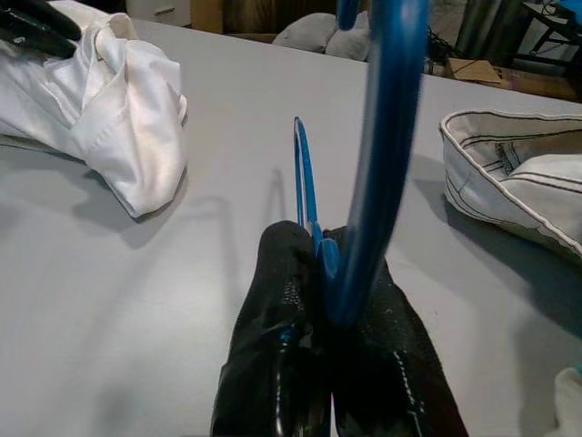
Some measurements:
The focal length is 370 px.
(1) what depth is the spot at (44, 48) at
[a] 6.1 in [b] 10.7 in
Solution: [b] 10.7 in
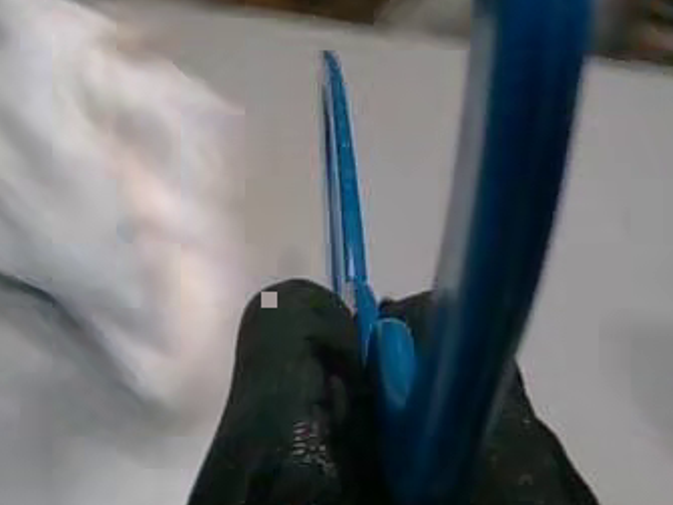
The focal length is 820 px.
(2) what depth is the spot at (256, 417) at
[a] 0.6 in [b] 0.3 in [c] 2.6 in [d] 1.3 in
Solution: [c] 2.6 in
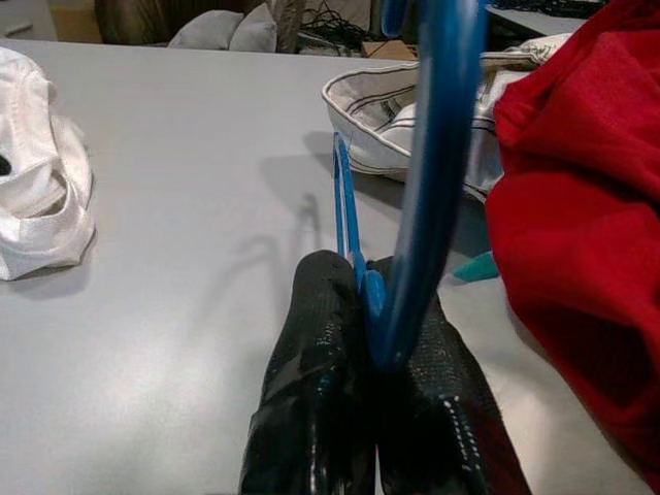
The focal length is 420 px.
(3) what depth is the spot at (339, 339) at
[a] 1.1 in [b] 5.4 in [c] 2.5 in
Solution: [c] 2.5 in
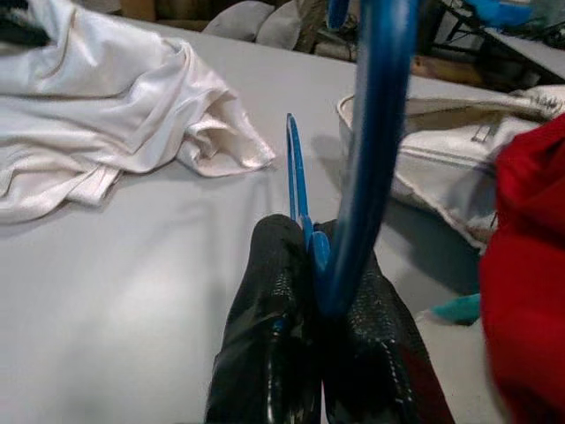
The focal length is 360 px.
(4) what depth is the spot at (318, 145) at
[a] 9.3 in [b] 14.6 in [c] 5.9 in
Solution: [b] 14.6 in
